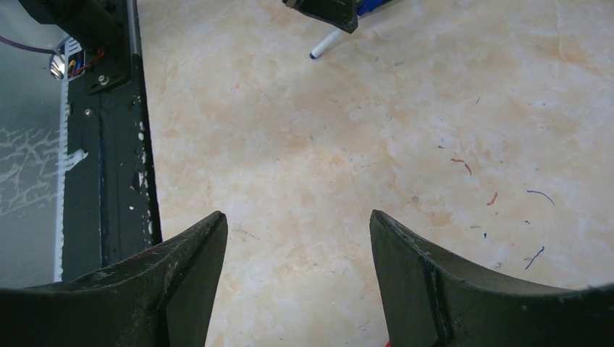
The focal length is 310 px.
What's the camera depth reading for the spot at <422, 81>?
approx. 13.0 inches
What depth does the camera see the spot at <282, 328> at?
approx. 11.1 inches
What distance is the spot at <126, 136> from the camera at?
approx. 15.9 inches
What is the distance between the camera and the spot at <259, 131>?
approx. 14.1 inches
